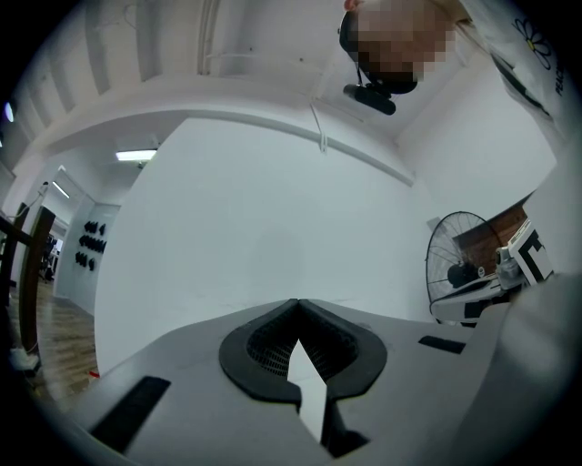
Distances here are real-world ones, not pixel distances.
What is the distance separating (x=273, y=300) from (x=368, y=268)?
1.546 feet

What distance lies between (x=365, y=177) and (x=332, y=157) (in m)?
0.30

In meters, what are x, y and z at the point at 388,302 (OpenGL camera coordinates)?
(0.476, -0.360, -0.567)

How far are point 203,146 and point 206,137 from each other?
0.318 ft

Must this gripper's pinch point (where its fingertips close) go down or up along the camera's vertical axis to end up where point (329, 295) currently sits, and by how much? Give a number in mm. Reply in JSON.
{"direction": "down", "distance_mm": 199}

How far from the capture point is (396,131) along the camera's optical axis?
1.56m

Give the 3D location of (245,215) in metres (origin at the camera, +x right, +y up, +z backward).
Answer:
(-0.194, 0.064, -0.536)

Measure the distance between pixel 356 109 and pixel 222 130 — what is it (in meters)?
1.85

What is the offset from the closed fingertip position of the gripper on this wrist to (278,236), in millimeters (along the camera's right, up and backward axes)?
(-69, 34, -433)

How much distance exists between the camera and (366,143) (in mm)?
1184

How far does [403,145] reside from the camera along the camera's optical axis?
1519 mm

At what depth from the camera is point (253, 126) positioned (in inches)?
31.87

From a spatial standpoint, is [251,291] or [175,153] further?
[175,153]

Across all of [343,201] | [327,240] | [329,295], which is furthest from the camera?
[343,201]

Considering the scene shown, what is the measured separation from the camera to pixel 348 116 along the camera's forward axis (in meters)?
1.45

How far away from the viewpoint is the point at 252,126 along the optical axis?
804 mm

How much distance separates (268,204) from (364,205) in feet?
1.92

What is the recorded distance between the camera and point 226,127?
731 mm

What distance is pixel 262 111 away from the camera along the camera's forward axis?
2.777 ft

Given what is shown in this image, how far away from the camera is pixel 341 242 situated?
623mm

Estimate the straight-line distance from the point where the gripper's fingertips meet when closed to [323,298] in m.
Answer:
0.45

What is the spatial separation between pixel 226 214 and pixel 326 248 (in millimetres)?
439

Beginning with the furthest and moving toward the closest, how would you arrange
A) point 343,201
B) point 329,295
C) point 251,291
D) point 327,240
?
point 343,201 → point 327,240 → point 329,295 → point 251,291

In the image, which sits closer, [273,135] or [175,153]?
[175,153]

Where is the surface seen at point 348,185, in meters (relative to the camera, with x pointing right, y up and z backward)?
(0.353, 0.297, -0.830)

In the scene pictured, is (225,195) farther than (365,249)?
No

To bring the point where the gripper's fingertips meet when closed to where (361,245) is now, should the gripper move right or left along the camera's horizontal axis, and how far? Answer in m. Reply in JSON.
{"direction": "right", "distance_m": 0.334}
